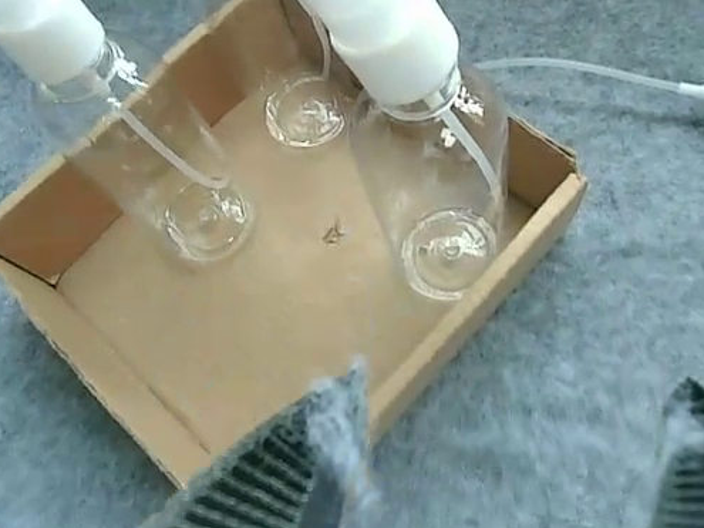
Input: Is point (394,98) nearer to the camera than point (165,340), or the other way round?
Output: point (394,98)
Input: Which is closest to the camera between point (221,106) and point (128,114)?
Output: point (128,114)
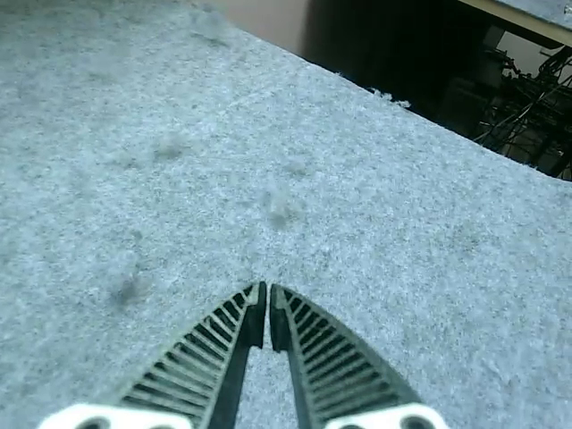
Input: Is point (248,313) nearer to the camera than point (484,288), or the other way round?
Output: point (248,313)
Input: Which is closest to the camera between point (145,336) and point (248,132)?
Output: point (145,336)
